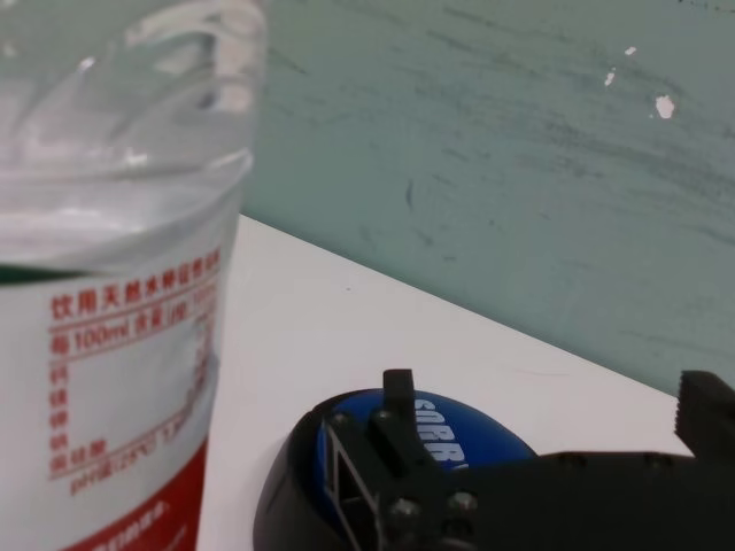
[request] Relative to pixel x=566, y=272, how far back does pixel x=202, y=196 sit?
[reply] About 95 mm.
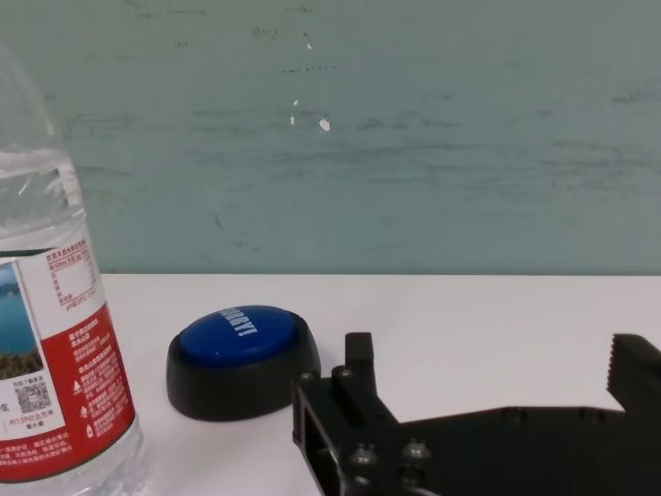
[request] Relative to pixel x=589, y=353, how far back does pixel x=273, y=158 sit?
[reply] About 147 mm.
